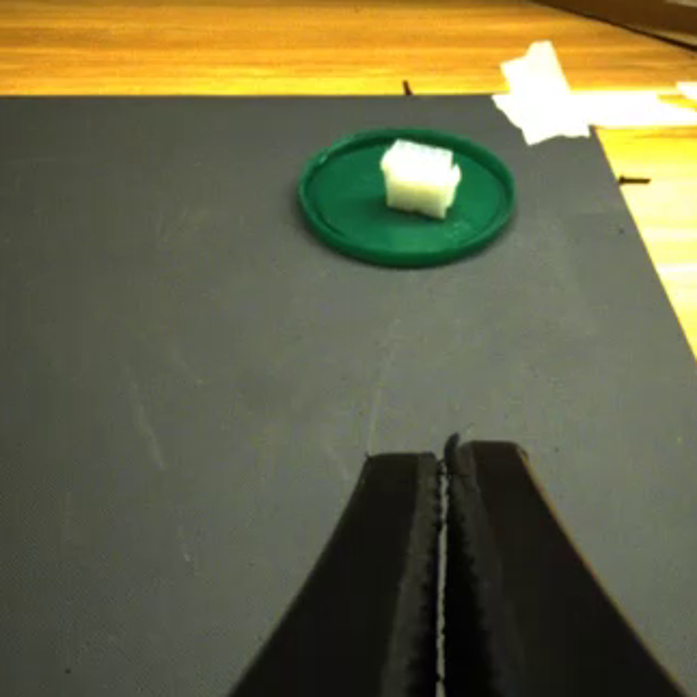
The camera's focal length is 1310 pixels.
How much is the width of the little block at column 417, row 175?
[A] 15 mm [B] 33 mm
[B] 33 mm
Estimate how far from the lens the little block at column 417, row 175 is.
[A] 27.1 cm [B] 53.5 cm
[B] 53.5 cm
